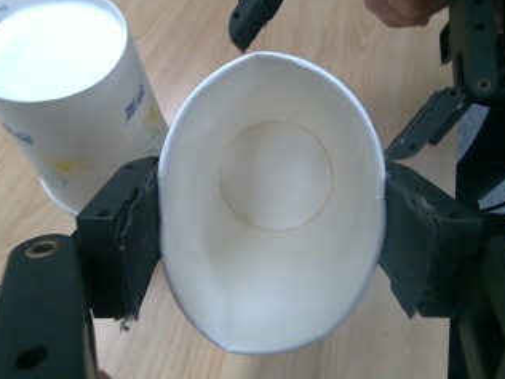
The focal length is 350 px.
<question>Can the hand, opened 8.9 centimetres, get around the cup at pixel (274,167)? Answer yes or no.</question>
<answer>yes</answer>
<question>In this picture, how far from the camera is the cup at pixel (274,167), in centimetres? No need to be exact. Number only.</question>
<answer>12</answer>
